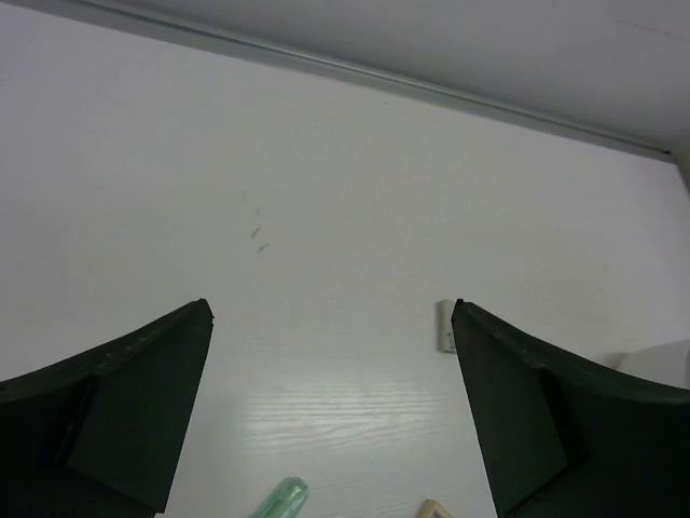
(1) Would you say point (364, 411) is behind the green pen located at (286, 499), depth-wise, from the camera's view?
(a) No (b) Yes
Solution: b
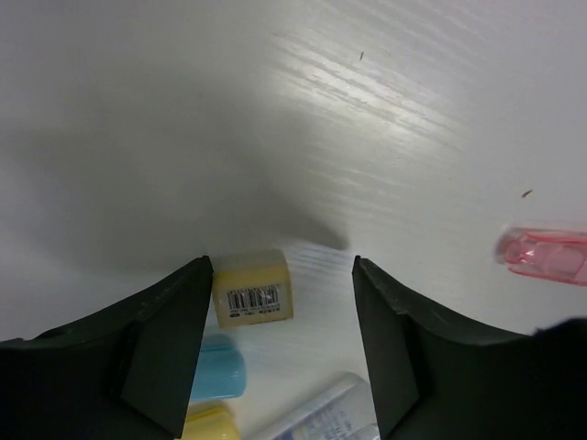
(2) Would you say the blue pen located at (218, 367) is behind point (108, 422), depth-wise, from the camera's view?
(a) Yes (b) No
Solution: a
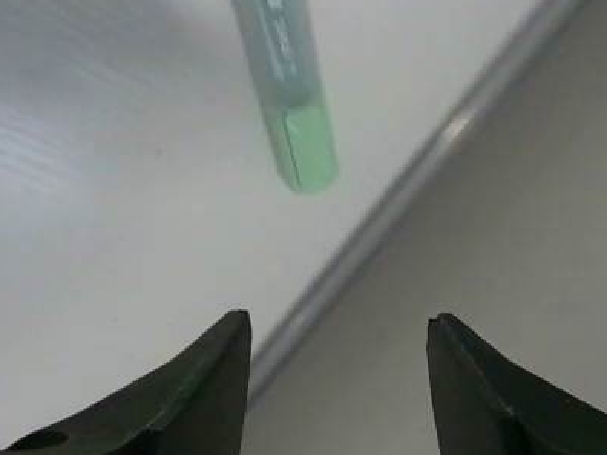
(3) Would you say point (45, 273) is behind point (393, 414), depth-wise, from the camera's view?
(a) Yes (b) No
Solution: b
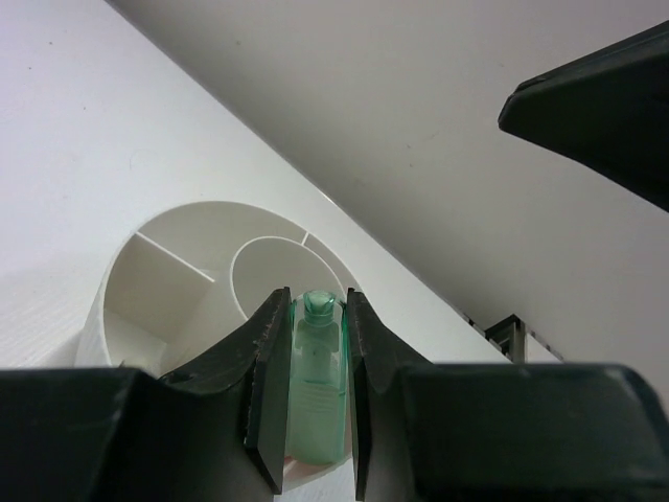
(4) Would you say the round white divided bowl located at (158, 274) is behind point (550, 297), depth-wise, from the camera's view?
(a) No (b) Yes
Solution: a
